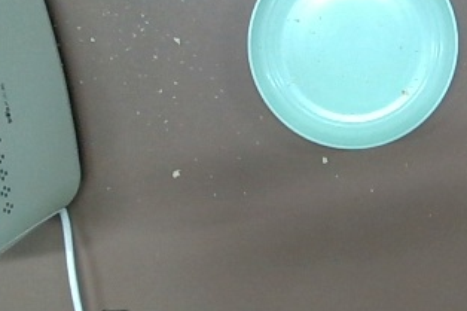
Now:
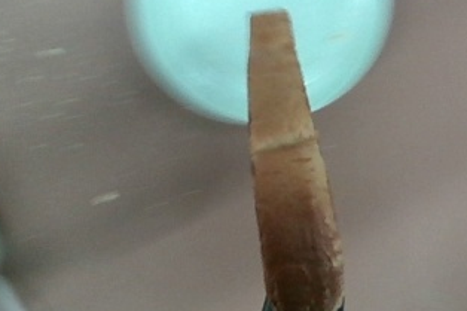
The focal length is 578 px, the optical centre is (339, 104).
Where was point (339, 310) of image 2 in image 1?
on the gripper
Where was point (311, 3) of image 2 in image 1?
[387, 58]
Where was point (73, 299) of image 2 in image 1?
[115, 255]
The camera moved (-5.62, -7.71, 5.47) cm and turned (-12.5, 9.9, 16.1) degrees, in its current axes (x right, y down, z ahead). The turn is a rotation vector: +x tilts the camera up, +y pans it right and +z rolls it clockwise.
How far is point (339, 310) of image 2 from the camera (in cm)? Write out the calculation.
Match in image 1: it moves with the camera, so can't triangulate
Depth by eye ≈ 15.3 cm
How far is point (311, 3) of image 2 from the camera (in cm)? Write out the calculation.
Match in image 1: (387, 58)
Lens distortion: small
Without the rotation = (387, 58) rotated by (12.5, -9.9, -16.1) degrees = (254, -70)
Disparity in y = -70 − 3 = -73 px
Pixels from centre = -70 − 104 = -174 px
Depth = (focal length × move down − pixels from centre × move ahead) / disparity = (578 × (-7.71) − (-174) × 5.47) / (-73) = (-4456.38 − (-951.78)) / (-73) = -3504.6 / (-73) = 48.0 cm
